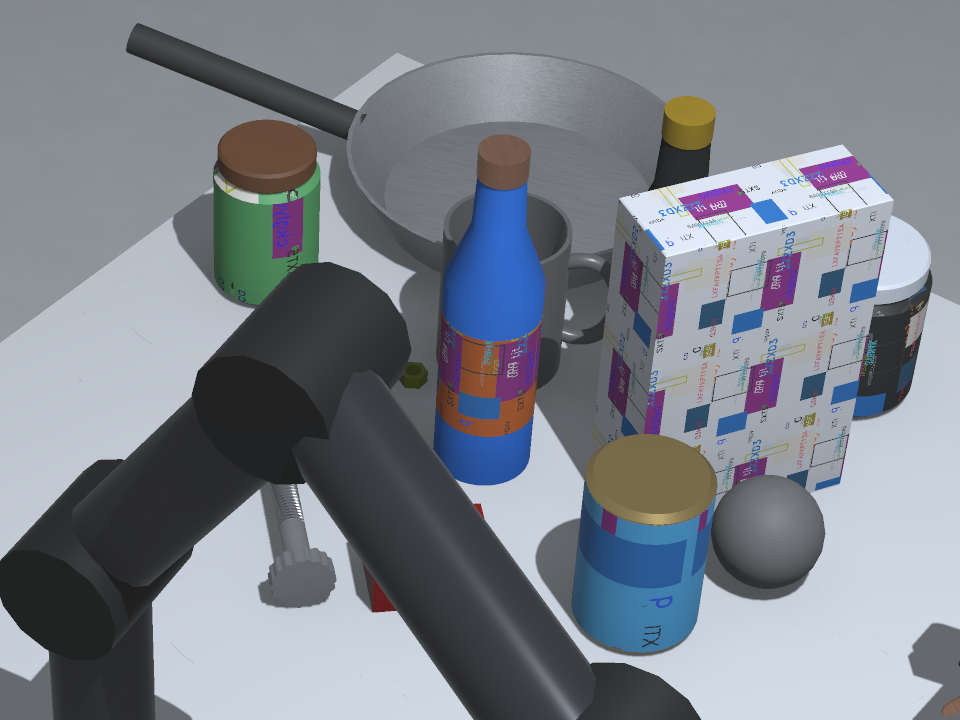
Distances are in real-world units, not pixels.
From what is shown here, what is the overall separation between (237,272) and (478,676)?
70.8 centimetres

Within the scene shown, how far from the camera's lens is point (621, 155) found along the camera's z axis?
6.427ft

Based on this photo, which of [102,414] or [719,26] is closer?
[102,414]

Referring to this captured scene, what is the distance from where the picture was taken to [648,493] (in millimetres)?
1537

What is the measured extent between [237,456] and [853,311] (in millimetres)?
529

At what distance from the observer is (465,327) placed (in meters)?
1.622

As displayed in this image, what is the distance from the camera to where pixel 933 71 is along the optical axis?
141.66 inches

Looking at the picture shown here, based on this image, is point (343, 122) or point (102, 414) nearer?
point (102, 414)

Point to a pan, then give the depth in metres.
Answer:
(445, 125), 1.969 metres

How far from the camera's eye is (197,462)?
1.237 meters

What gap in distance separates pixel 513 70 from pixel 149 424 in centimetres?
42.2

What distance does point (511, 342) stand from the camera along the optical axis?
162.6cm

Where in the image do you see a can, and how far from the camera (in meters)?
(643, 542), 1.534 meters

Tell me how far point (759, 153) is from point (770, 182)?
6.151 ft

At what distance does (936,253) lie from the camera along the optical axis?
3.303 metres

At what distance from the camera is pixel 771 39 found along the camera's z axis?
11.923 feet

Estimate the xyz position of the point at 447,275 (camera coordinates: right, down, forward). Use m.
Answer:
(-0.019, -0.049, 1.623)

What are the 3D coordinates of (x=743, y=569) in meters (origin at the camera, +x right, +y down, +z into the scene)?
(0.153, 0.121, 1.610)
